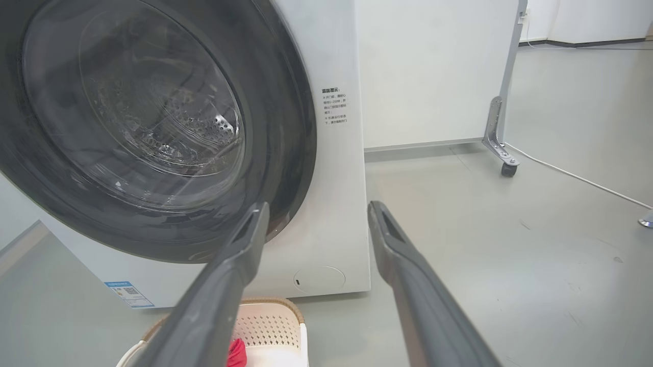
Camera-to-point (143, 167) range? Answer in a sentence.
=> It's 0.425 meters away.
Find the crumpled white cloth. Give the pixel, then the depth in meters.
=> This photo doesn't show any crumpled white cloth.
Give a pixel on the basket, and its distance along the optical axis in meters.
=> (270, 323), 0.465 meters
